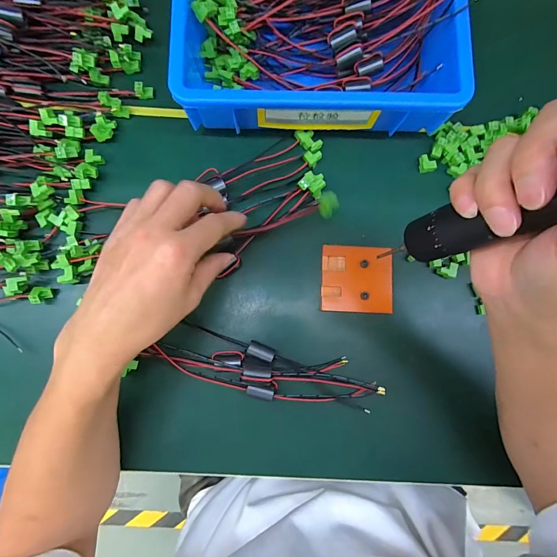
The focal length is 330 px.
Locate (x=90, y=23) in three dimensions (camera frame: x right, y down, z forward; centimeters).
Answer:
(-21.3, -28.9, 37.0)

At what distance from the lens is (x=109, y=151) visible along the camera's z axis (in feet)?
1.229

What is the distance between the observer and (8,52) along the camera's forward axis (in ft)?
1.124

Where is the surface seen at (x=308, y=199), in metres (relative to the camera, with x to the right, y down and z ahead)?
(0.033, -0.089, 0.365)

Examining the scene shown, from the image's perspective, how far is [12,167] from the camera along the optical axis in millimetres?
353

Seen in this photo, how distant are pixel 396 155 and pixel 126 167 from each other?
31.8 centimetres

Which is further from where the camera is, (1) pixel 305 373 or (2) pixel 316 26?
(2) pixel 316 26

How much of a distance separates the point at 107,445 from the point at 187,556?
187mm

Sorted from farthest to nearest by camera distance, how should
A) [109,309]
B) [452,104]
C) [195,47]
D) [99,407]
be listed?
[195,47]
[452,104]
[99,407]
[109,309]

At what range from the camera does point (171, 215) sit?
0.809ft

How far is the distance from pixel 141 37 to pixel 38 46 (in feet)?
0.350

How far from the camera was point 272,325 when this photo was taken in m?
0.354

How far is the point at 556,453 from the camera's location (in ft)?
0.816

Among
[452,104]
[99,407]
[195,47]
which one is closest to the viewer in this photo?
[99,407]

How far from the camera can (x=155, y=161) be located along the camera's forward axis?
0.381 meters

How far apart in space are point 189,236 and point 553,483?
34.9cm

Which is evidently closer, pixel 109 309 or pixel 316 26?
pixel 109 309

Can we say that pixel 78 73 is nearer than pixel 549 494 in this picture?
No

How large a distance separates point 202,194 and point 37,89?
27.2 cm

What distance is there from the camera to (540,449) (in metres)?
0.255

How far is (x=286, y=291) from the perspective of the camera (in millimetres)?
359

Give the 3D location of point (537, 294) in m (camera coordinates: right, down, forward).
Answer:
(0.139, 0.008, 0.175)
